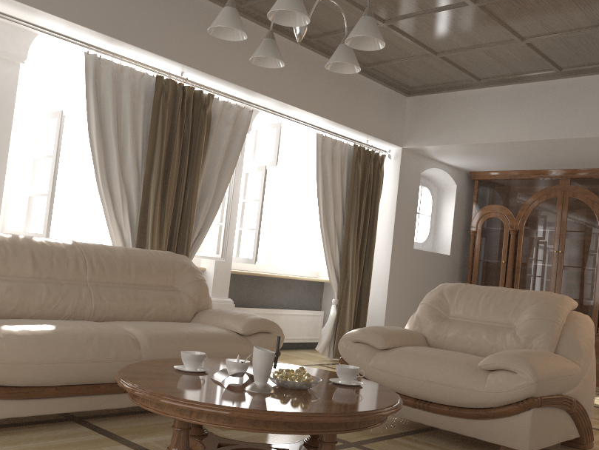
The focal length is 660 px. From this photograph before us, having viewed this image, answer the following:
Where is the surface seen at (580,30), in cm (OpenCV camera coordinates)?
(213, -147, 493)

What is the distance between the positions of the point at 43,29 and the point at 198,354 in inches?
103

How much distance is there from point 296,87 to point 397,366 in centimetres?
298

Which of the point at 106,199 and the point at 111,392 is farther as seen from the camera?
the point at 106,199

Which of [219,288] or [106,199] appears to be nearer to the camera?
[106,199]

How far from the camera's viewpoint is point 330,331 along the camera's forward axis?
6.52 metres

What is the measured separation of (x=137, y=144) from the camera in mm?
4895

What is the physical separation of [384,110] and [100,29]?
323cm

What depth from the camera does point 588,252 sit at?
22.9 ft

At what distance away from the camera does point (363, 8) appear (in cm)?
502

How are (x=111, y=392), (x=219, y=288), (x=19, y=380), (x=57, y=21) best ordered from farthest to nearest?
(x=219, y=288) > (x=57, y=21) > (x=111, y=392) > (x=19, y=380)

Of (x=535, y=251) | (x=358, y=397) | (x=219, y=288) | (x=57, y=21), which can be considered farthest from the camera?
(x=535, y=251)

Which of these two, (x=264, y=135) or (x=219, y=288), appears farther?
(x=264, y=135)

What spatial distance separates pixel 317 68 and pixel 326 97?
277mm

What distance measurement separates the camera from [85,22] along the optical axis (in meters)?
4.38

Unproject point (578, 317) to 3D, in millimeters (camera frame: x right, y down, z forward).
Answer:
(1699, 560, 3932)

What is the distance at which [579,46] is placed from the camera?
17.3 ft

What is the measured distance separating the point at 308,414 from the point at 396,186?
5.09 m

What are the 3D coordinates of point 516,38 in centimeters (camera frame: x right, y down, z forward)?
(173, -148, 521)

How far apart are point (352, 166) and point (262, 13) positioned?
189 cm

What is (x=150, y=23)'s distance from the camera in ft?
15.6

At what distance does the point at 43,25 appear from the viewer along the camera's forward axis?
4.45 m

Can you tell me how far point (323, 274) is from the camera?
24.9ft
